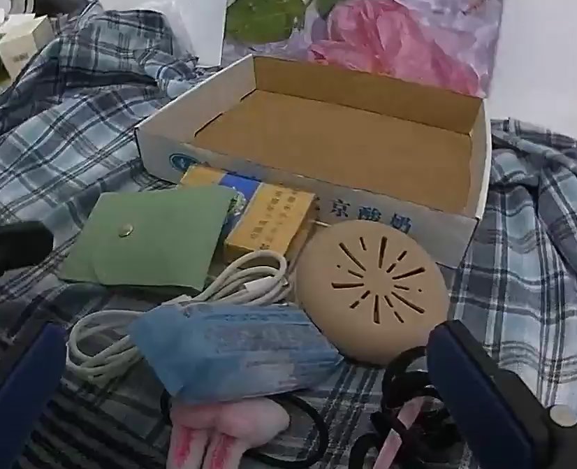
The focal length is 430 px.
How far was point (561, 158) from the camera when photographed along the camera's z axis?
0.287 m

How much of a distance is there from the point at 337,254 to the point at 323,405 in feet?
0.244

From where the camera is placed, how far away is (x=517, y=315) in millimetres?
218

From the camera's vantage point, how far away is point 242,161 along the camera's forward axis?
0.264 metres

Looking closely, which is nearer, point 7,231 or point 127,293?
point 7,231

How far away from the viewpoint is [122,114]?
0.388 metres

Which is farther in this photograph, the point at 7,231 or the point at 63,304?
the point at 63,304

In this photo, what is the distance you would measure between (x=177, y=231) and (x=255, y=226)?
0.043 m

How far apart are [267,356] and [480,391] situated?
0.087 meters

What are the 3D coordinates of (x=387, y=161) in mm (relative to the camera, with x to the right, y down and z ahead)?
(80, -57, 335)

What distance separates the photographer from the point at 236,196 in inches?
9.63

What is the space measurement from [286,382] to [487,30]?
0.346 metres

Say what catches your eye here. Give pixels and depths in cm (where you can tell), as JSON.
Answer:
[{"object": "blue mask pack", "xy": [238, 350], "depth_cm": 14.4}, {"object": "pink bunny hair tie", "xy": [221, 437]}, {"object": "yellow packet", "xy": [269, 221], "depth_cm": 23.8}, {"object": "green snap pouch", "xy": [147, 242], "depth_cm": 22.8}, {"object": "tan round vented disc", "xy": [374, 284], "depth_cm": 20.9}, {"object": "open cardboard box", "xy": [476, 179]}]

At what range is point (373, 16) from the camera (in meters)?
0.375

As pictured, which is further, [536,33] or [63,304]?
[536,33]

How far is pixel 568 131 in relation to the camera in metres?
0.405

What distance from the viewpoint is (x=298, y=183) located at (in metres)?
0.255

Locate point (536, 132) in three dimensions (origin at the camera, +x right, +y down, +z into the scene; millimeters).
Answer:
(240, -91, 354)
